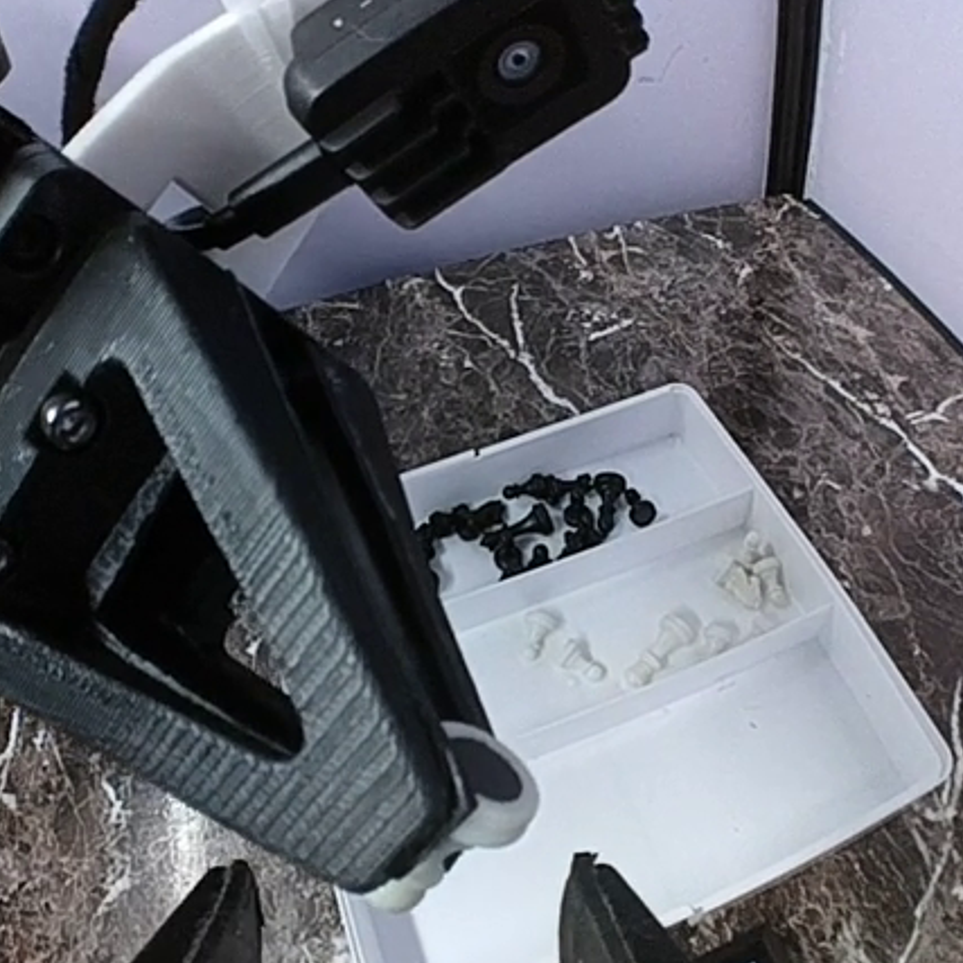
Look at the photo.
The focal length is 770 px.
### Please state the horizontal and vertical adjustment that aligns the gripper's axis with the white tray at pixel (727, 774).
Right: 14.9 centimetres, down: 16.6 centimetres

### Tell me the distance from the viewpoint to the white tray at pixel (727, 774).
32.8 centimetres

